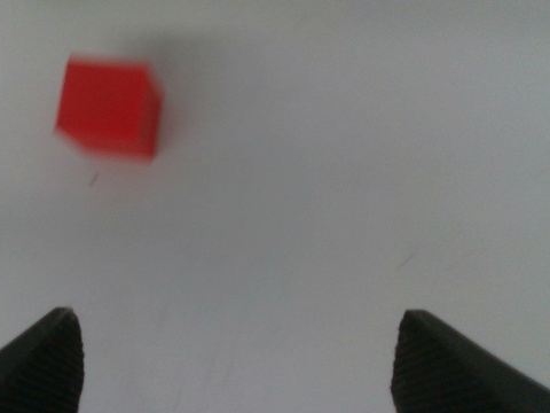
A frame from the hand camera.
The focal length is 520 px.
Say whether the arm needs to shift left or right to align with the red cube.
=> Left
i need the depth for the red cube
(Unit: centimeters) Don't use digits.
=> Thirty centimetres
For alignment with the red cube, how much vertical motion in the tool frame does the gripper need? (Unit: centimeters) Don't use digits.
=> Up three centimetres
